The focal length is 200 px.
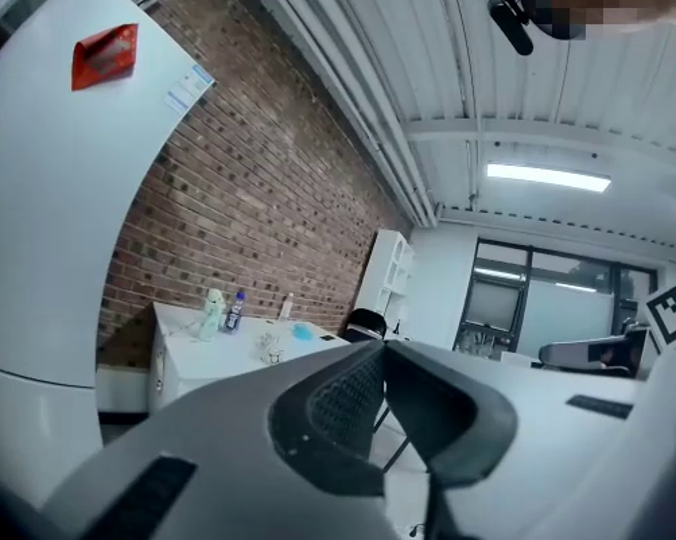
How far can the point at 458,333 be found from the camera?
2725 millimetres

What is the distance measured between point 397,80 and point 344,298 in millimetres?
2177

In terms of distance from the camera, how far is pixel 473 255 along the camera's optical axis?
2748 mm

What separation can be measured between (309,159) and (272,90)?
53.2 centimetres

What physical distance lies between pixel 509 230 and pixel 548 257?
0.939 meters

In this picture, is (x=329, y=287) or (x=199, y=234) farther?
(x=329, y=287)

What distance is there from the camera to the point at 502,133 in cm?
109.1

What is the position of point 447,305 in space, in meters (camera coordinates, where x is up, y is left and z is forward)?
(-0.569, -1.635, 2.795)

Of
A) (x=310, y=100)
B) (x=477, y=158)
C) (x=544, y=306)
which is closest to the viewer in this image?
(x=310, y=100)

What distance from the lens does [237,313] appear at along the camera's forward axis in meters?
0.964

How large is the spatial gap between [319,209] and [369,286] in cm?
102.7

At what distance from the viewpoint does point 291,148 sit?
123.9 cm

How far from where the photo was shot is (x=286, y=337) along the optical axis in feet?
4.063

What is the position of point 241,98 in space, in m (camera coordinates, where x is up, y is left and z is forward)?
(0.922, 0.584, 0.882)

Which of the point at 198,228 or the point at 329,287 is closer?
the point at 198,228

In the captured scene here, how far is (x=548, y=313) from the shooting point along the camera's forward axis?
2148 millimetres

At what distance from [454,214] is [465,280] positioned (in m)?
1.124

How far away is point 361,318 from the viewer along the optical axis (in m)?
2.132

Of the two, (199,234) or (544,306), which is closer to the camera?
(199,234)

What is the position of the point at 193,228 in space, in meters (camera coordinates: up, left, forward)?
(0.192, 0.749, 0.954)

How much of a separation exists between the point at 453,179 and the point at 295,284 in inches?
93.94

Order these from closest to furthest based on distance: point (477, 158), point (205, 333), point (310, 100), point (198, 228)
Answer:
point (205, 333) < point (198, 228) < point (310, 100) < point (477, 158)

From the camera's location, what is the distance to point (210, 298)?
789mm
